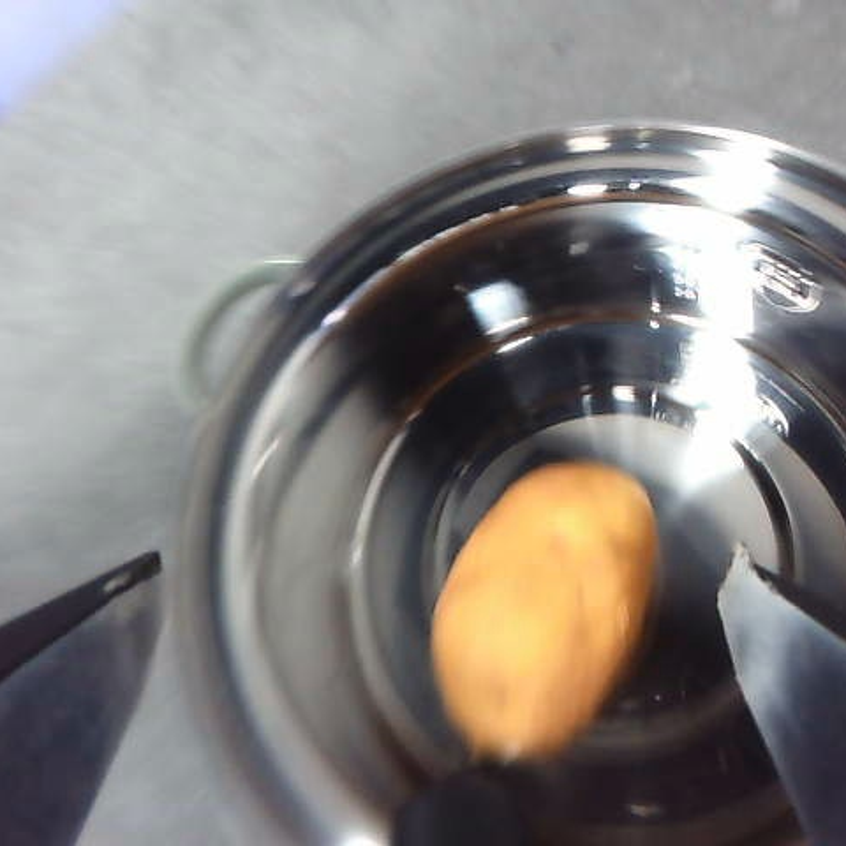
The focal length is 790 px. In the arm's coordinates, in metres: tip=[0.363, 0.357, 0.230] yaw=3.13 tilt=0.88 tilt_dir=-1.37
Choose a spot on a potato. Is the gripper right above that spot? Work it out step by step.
Potato: pixel (545, 600)
Where the gripper would land: (532, 679)
Offset right in the image ≈ 0.005 m
Offset up in the image ≈ 0.021 m
Image right, in the arm's axes = (cos(yaw), sin(yaw)) = (cos(3.13), sin(3.13)) = (-1.000, 0.012)
Image up, in the arm's axes = (-sin(yaw), cos(yaw)) = (-0.012, -1.000)
Move = offset right × image right + offset up × image up = 0.005 × (-1.000, 0.012) + 0.021 × (-0.012, -1.000) = (-0.005, -0.021) m
New position = tip + move = (0.363, 0.357) + (-0.005, -0.021) = (0.358, 0.336) m
Distance to move = √((-0.005)² + (-0.021)²) = 0.022 m
Lined up (within 0.02 m)? 0.022 ≥ 0.02, so no
